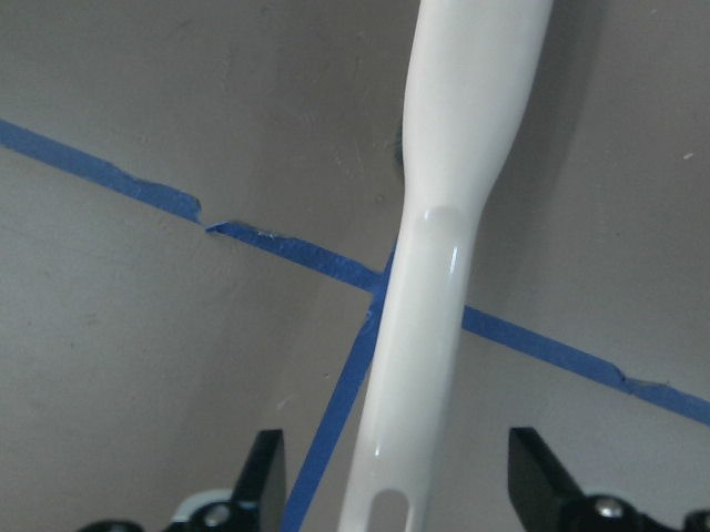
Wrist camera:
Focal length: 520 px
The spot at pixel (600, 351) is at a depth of 0.217 m.
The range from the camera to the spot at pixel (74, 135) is 0.204 m.
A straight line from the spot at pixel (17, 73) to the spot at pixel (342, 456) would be 0.204 m long.
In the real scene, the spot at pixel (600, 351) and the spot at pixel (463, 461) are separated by 0.075 m, point to point.
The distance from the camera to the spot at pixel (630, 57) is 0.201 m.
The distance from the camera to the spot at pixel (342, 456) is 0.223 m.
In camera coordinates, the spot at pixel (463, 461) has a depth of 0.223 m.
